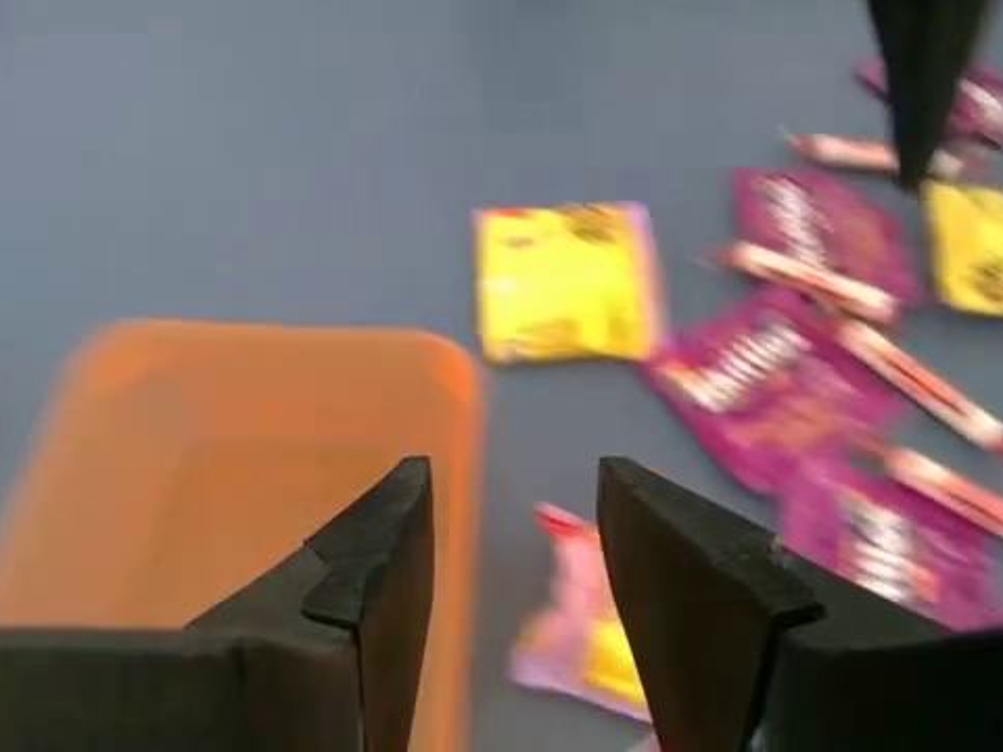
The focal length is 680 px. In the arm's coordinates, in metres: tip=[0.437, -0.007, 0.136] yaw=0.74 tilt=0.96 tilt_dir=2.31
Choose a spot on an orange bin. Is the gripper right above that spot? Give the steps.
Orange bin: at (228, 427)
Going straight down, the gripper lands at: (488, 678)
Offset right in the image ≈ -0.096 m
Offset up in the image ≈ 0.085 m
Image right, in the arm's axes = (cos(yaw), sin(yaw)) = (cos(0.74), sin(0.74)) = (0.738, 0.674)
Image up, in the arm's axes = (-sin(yaw), cos(yaw)) = (-0.674, 0.738)
Move = offset right × image right + offset up × image up = -0.096 × (0.738, 0.674) + 0.085 × (-0.674, 0.738) = (-0.128, -0.002) m
Goal = tip + move = (0.437, -0.007) + (-0.128, -0.002) = (0.309, -0.009) m
Distance to move = √((-0.128)² + (-0.002)²) = 0.128 m
Lined up (within 0.02 m)? 0.128 ≥ 0.02, so no
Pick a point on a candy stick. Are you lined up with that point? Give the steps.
Candy stick: at (943, 400)
Going straight down, the gripper lands at: (488, 678)
Offset right in the image ≈ 0.181 m
Offset up in the image ≈ 0.097 m
Image right, in the arm's axes = (cos(yaw), sin(yaw)) = (cos(0.74), sin(0.74)) = (0.738, 0.674)
Image up, in the arm's axes = (-sin(yaw), cos(yaw)) = (-0.674, 0.738)
Move = offset right × image right + offset up × image up = 0.181 × (0.738, 0.674) + 0.097 × (-0.674, 0.738) = (0.068, 0.194) m
Goal = tip + move = (0.437, -0.007) + (0.068, 0.194) = (0.505, 0.187) m
Distance to move = √(0.068² + 0.194²) = 0.206 m
Lined up (within 0.02 m)? 0.206 ≥ 0.02, so no
